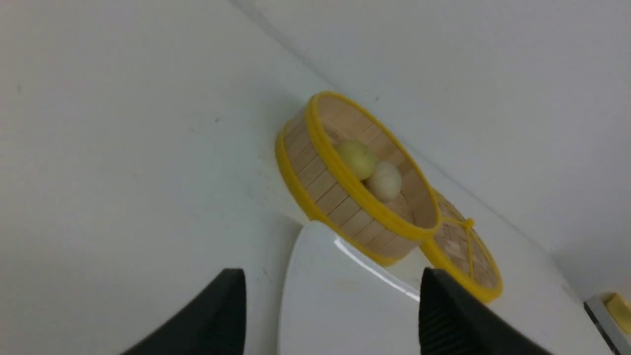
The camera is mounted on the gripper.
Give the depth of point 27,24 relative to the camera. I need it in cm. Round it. It's about 36cm away.
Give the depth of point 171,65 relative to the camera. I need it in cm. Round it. It's about 49cm away.
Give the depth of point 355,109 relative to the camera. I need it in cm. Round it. It's about 63cm away.
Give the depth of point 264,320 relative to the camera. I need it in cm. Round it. It's about 34cm away.
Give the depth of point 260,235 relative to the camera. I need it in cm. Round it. It's about 40cm away.
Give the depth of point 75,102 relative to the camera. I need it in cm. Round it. It's about 35cm away.
